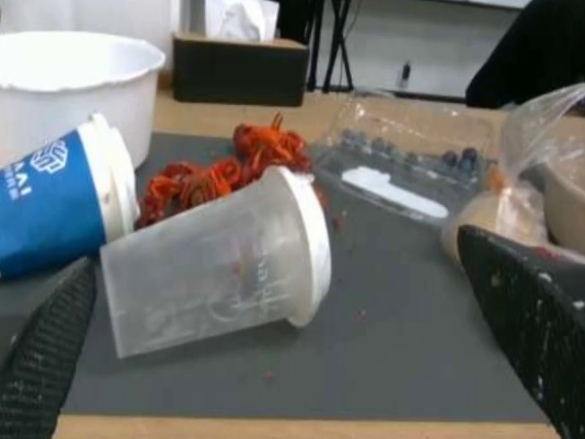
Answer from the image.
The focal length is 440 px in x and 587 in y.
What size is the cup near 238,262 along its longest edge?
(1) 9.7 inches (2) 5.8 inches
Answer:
2
